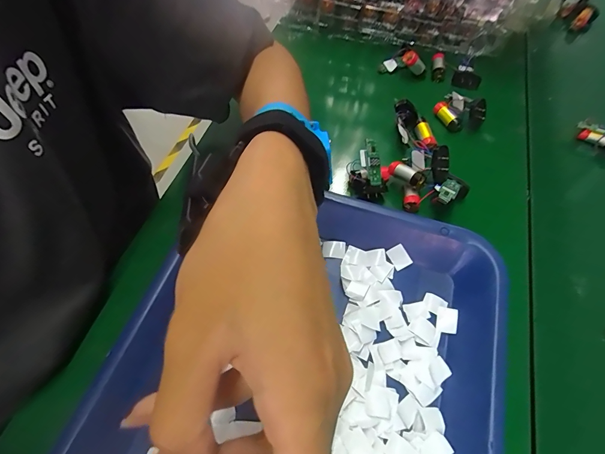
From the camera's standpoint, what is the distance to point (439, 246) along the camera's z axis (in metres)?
0.289

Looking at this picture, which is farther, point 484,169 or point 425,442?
point 484,169

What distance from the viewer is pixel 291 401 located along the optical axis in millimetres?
104

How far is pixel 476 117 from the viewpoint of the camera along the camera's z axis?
0.374 meters

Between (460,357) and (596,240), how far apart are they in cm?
32.1

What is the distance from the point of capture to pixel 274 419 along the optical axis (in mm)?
104

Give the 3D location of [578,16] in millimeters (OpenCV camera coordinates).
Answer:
(406, -310, 499)

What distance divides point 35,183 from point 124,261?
117 millimetres

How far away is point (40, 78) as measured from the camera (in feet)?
0.668

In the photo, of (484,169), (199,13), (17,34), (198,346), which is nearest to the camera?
(198,346)

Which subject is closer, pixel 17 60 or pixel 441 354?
pixel 17 60

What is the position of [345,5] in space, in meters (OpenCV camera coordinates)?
(0.053, -0.275, 0.431)

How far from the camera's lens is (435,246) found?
290mm

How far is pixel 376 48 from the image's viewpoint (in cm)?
46.8

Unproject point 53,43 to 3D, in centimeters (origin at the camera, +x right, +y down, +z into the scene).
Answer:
(-14.0, -10.3, 20.2)

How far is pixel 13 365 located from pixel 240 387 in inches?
7.03

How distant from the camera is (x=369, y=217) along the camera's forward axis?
0.969 feet

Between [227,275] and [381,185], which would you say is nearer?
[227,275]

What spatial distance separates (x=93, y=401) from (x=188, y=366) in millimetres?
137

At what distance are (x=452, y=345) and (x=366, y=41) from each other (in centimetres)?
40.5

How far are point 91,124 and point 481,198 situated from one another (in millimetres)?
403

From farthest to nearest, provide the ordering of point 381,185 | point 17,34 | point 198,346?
point 381,185 → point 17,34 → point 198,346

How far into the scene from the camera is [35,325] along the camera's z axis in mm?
235
